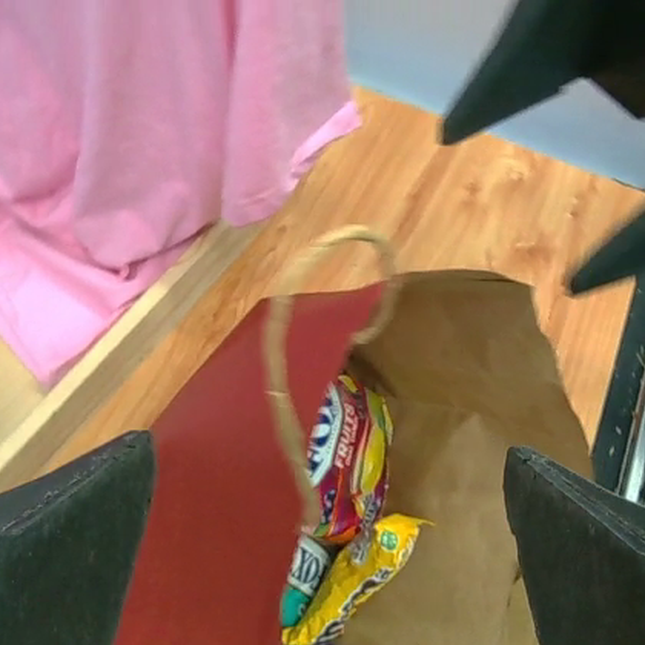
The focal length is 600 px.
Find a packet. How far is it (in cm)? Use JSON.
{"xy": [352, 430], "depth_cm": 40.7}
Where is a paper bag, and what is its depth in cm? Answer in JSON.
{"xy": [461, 360], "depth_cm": 36.7}
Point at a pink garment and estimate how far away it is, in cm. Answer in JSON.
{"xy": [79, 191], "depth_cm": 50.2}
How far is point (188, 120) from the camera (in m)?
0.44
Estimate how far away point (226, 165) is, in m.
0.42
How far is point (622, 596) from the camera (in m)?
0.09
